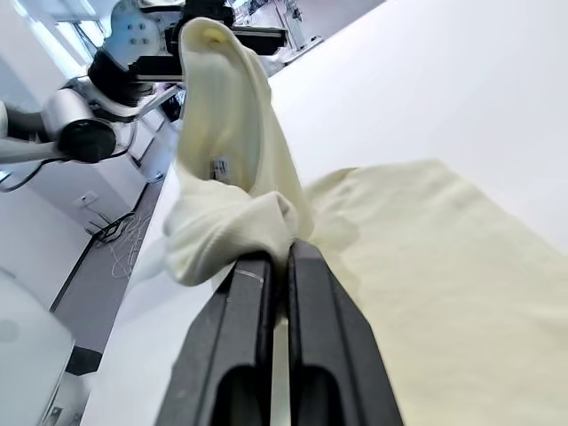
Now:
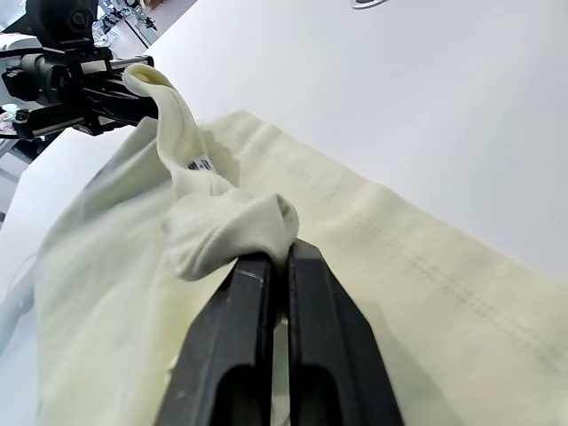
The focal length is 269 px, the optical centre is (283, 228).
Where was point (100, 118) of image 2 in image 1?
moved
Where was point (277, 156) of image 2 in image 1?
[461, 204]
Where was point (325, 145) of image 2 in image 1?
[523, 209]
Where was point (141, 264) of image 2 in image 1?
hidden
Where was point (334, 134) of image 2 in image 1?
[536, 202]
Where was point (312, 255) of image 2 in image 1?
on the gripper
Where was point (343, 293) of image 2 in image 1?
on the gripper
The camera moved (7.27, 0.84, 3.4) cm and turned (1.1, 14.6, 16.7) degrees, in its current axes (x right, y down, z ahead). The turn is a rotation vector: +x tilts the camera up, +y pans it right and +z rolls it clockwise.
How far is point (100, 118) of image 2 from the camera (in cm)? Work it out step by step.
In image 1: it moved, so can't triangulate
Estimated depth ≈ 22.5 cm
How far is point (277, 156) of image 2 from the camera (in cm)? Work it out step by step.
In image 1: (461, 204)
Lens distortion: small
Without the rotation = (461, 204) rotated by (-1.1, -14.6, -16.7) degrees = (364, 177)
Shift in x = 364 - 277 = 87 px
Pixels from centre = 364 - 283 = 81 px
Depth = (focal length · move right - pixels from centre · move ahead) / shift = (269 · 7.27 - 81 · 3.4) / 87 = (1955.63 - 275.4) / 87 = 1680.23 / 87 = 19.3 cm
